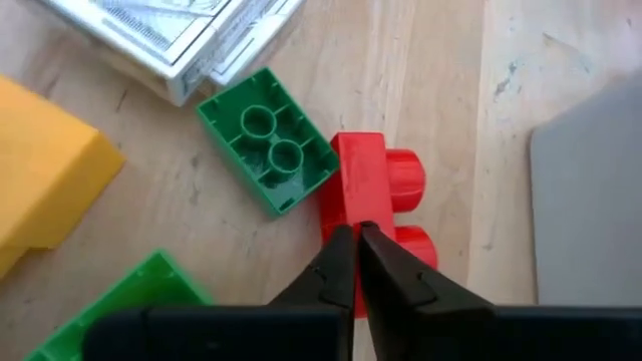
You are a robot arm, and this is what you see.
Suppose the red block at (386, 186) stays put and the green block at (266, 150) gets nudged toward it. Seen from the camera, does the green block at (266, 150) slide left or right?
right
As the camera sees it, on which side, left or right, is the red block at (386, 186) free to be touched without a sideways swipe also catching the green block at (266, 150)?
right
